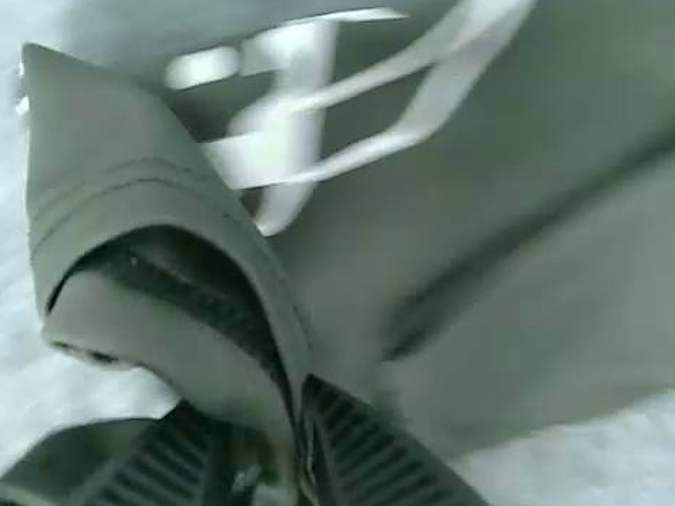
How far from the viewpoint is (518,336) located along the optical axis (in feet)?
0.66

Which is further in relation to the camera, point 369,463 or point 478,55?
point 478,55

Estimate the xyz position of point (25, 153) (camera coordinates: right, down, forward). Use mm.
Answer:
(-93, -30, 191)

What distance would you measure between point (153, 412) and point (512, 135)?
0.473 feet

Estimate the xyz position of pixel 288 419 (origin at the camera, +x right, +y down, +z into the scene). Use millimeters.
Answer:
(-9, 31, 117)

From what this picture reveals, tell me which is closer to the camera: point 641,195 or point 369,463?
point 369,463

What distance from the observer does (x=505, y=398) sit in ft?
0.67

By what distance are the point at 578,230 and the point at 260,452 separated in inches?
4.83

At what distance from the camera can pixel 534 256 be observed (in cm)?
19.6

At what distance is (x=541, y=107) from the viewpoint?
186mm

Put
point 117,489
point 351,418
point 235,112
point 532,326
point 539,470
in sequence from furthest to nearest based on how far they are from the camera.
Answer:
point 539,470 > point 532,326 > point 235,112 > point 351,418 > point 117,489

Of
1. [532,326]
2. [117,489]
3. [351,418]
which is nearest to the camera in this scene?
[117,489]

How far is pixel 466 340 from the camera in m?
0.20

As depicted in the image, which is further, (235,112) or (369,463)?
(235,112)

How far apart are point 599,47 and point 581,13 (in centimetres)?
1.1

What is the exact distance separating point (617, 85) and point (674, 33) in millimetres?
19

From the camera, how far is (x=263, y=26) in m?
0.19

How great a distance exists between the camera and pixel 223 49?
0.18 meters

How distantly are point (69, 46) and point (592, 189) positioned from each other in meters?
0.16

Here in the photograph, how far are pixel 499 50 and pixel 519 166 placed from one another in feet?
0.11

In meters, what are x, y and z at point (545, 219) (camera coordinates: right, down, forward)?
(0.062, -0.010, 0.195)

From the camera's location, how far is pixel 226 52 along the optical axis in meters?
0.18

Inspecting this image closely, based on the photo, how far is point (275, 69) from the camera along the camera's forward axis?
17.9 cm
